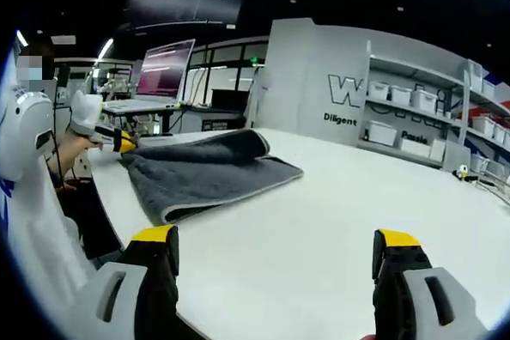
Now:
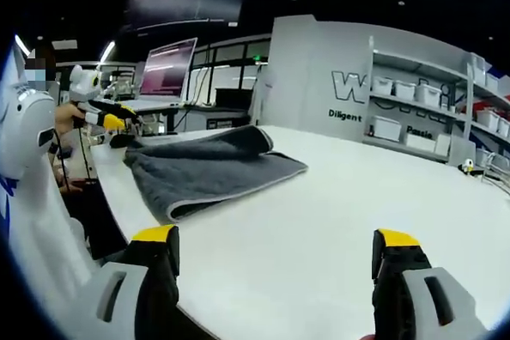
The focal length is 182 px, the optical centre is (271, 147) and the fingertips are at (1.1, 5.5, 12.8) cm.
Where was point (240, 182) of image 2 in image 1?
[235, 187]
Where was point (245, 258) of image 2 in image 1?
[240, 262]
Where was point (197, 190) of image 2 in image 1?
[192, 194]
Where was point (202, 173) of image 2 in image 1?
[197, 177]
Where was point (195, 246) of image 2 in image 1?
[191, 250]
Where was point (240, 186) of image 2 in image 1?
[235, 191]
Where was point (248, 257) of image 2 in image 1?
[244, 261]
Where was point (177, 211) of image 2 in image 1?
[172, 215]
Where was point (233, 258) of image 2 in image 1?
[228, 262]
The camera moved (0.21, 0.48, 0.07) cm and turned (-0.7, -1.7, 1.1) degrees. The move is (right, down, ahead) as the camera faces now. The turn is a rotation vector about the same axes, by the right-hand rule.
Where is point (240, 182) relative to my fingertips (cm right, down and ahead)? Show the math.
Match in image 1: (235, 187)
Lens distortion: small
With the camera's turn undone = (235, 187) rotated by (0.7, 1.7, -1.1) degrees = (241, 185)
Shift in y = 185 - 182 = 3 px, too small to triangulate
Depth by eye ~ 31.8 cm
Right of the camera ~ -5.4 cm
Down from the camera ~ 6.3 cm
Offset = (right, down, depth) - fingertips = (-5.4, 6.3, 31.8) - (1.1, 5.5, 12.8) = (-6.5, 0.8, 19.0) cm
Between the fingers? no
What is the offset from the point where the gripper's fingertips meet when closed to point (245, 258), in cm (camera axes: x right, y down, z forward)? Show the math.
Match in image 1: (240, 262)
Lens distortion: too large to triangulate
Depth by eye ~ 16.1 cm
Right of the camera ~ -2.7 cm
Down from the camera ~ 11.5 cm
Offset = (right, down, depth) - fingertips = (-2.7, 11.5, 16.1) - (1.1, 5.5, 12.8) = (-3.8, 6.0, 3.3) cm
Between the fingers? no
